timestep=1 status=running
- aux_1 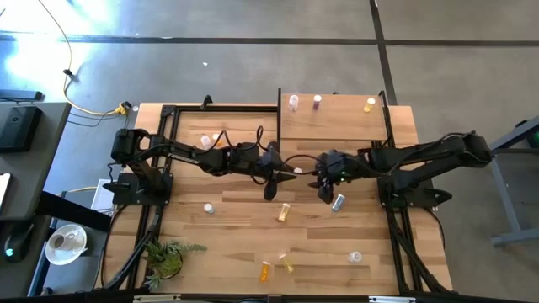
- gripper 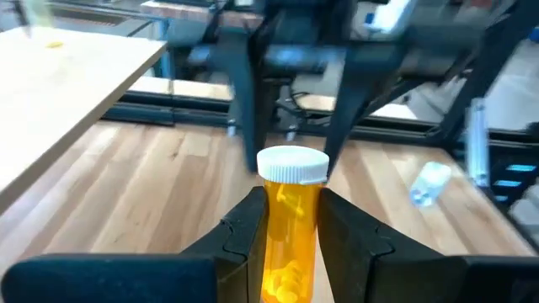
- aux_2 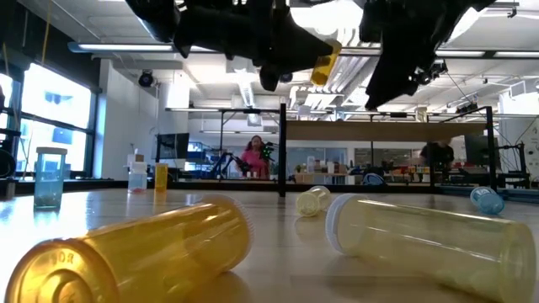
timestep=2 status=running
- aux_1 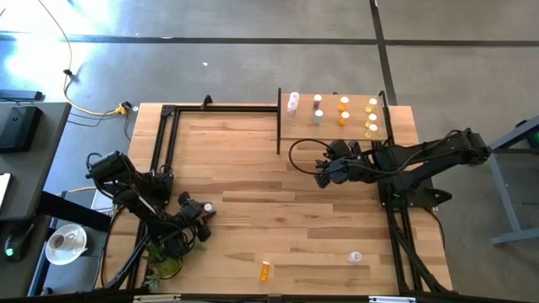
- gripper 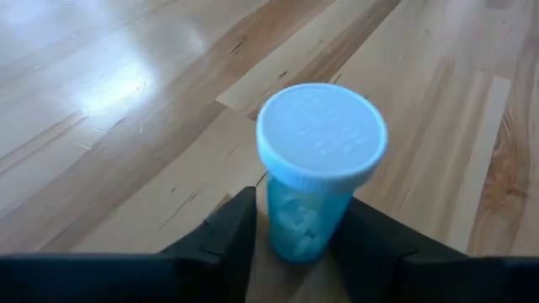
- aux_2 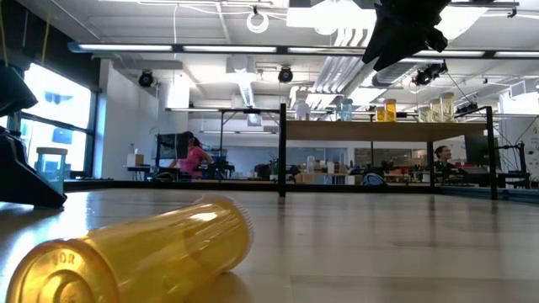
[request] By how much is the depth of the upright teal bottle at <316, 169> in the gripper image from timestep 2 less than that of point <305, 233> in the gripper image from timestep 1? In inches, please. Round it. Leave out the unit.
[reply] 2
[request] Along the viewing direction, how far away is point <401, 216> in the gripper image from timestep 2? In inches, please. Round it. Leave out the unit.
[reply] 4
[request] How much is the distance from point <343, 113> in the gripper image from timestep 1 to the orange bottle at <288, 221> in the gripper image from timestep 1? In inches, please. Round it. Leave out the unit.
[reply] 4
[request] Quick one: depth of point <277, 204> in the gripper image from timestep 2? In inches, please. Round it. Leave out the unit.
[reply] 3
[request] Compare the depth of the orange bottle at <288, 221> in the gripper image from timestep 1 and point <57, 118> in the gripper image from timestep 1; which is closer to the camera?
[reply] orange bottle at <288, 221> in the gripper image from timestep 1
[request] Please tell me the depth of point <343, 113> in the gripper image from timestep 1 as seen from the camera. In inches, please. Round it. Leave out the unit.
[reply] 7
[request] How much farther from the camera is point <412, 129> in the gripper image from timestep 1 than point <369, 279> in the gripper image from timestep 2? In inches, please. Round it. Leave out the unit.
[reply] 19
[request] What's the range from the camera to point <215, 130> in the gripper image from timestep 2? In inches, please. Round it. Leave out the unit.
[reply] 5
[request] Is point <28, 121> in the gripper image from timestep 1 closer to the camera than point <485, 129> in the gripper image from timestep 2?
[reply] No.
